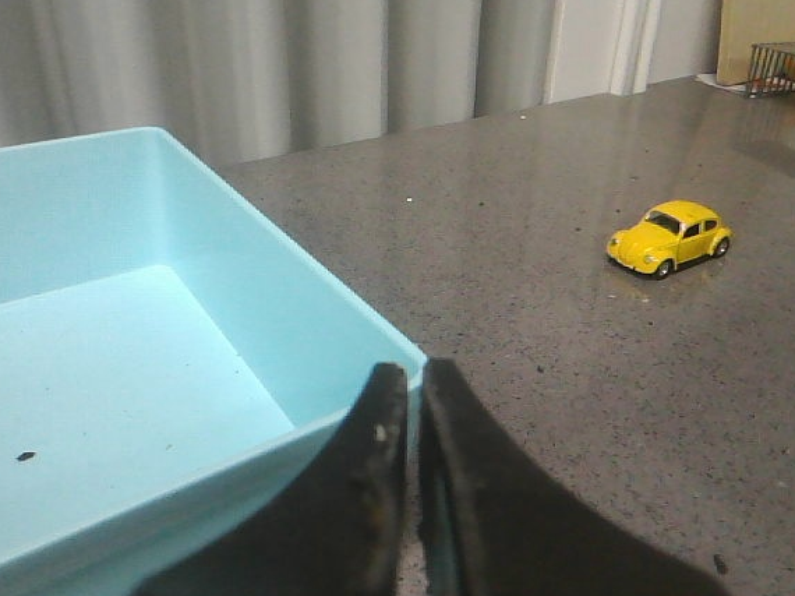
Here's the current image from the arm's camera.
Input: From the middle of the image, which direction, left or right, should a sideways sweep go so that it reaches the border having never met the yellow beetle?
Output: Left.
Input: For the longest reach from an image edge to the blue box near (162, 349), should the arm enter from the left or right edge?
Output: Right.
